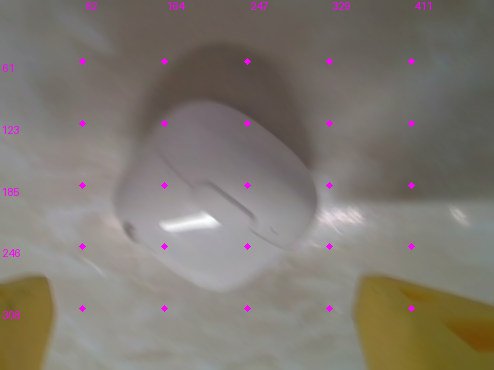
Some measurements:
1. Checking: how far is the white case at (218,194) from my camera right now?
The camera is 9.1 cm from the white case at (218,194).
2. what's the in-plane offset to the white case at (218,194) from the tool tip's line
Go 0.3 cm to the right and 2.2 cm up.
